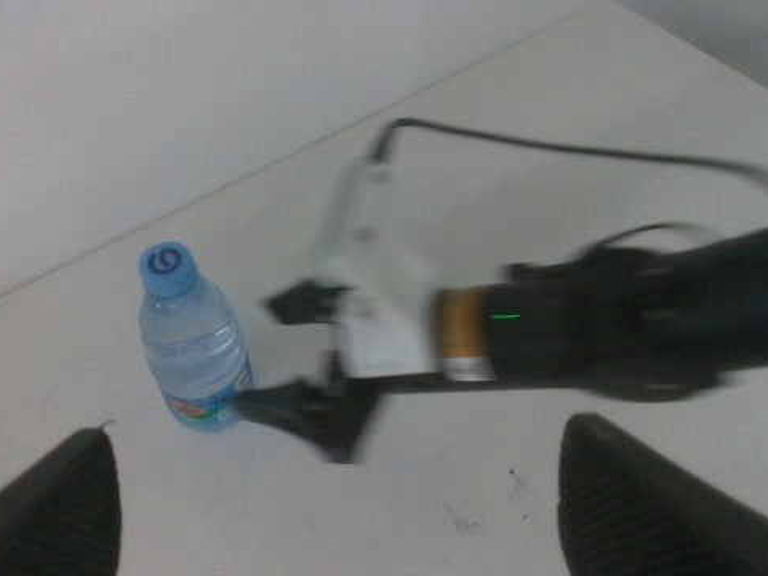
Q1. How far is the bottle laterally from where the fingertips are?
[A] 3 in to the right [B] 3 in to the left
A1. [B] 3 in to the left

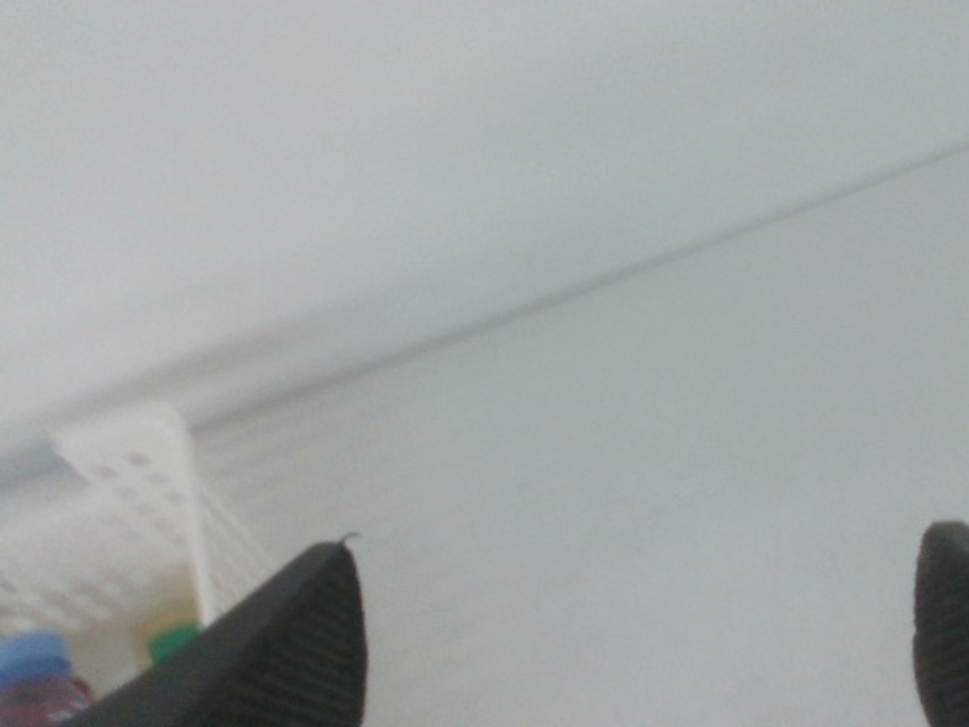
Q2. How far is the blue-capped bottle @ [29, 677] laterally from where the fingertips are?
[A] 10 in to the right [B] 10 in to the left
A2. [B] 10 in to the left

